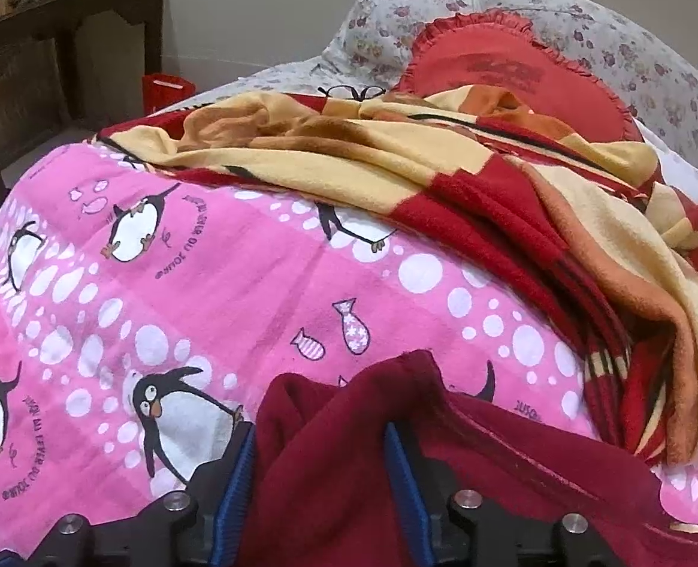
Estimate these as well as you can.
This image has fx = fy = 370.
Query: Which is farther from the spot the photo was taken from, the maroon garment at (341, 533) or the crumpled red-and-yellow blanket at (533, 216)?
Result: the crumpled red-and-yellow blanket
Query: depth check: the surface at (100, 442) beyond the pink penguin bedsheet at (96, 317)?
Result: no
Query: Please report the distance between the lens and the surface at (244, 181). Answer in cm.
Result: 18.8 centimeters
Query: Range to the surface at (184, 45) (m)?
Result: 1.143 meters
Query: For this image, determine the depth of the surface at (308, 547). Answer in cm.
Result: 8.3 centimeters
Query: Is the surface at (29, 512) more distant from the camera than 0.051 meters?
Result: yes
